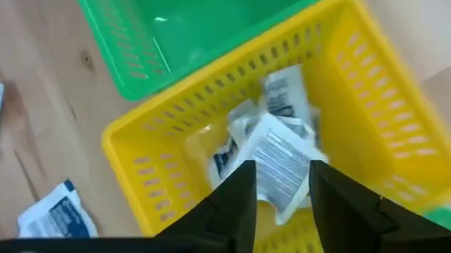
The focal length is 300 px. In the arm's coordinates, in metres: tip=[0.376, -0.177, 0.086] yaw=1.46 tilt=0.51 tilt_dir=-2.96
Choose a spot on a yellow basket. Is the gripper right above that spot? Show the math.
Yellow basket: pixel (386, 142)
Spot straight below the gripper: (297, 174)
Offset right in the image: about 0.055 m
Offset up in the image: about 0.019 m
Image right, in the arm's axes = (cos(yaw), sin(yaw)) = (cos(1.46), sin(1.46)) = (0.111, 0.994)
Image up, in the arm's axes = (-sin(yaw), cos(yaw)) = (-0.994, 0.111)
Move = offset right * image right + offset up * image up = 0.055 * (0.111, 0.994) + 0.019 * (-0.994, 0.111) = (-0.013, 0.057) m
New position = tip + move = (0.376, -0.177) + (-0.013, 0.057) = (0.363, -0.120) m
Distance to move = sqrt((-0.013)^2 + 0.057^2) = 0.058 m
Lined up (within 0.02 m)? 0.058 >= 0.02, so no
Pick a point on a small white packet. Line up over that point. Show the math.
Small white packet: pixel (56, 218)
Spot straight below the gripper: (297, 174)
Offset right in the image: about -0.183 m
Offset up in the image: about -0.035 m
Image right, in the arm's axes = (cos(yaw), sin(yaw)) = (cos(1.46), sin(1.46)) = (0.111, 0.994)
Image up, in the arm's axes = (-sin(yaw), cos(yaw)) = (-0.994, 0.111)
Move = offset right * image right + offset up * image up = -0.183 * (0.111, 0.994) + (-0.035) * (-0.994, 0.111) = (0.014, -0.186) m
New position = tip + move = (0.376, -0.177) + (0.014, -0.186) = (0.390, -0.363) m
Distance to move = sqrt(0.014^2 + (-0.186)^2) = 0.187 m
Lined up already (within 0.02 m)? 0.187 >= 0.02, so no
